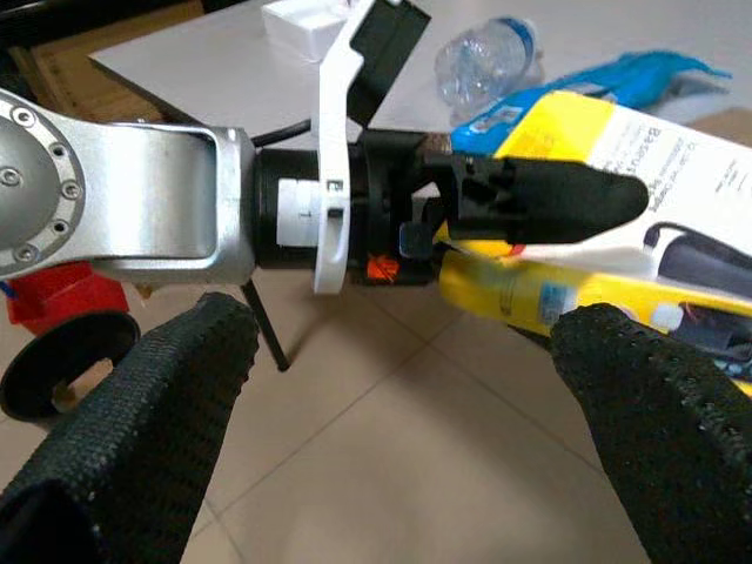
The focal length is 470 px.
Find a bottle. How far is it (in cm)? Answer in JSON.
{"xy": [482, 65], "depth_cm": 31.1}
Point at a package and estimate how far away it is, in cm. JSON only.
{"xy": [675, 267], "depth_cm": 17.6}
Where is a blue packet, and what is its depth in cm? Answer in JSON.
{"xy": [632, 81], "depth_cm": 29.0}
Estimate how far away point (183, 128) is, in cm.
15.5
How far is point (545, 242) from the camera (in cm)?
15.6
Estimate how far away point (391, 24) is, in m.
0.163
